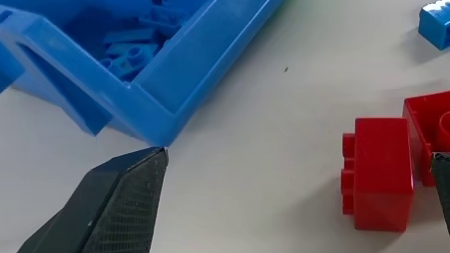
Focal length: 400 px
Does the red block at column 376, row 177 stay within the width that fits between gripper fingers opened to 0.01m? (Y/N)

N

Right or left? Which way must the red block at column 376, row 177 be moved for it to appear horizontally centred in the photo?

left

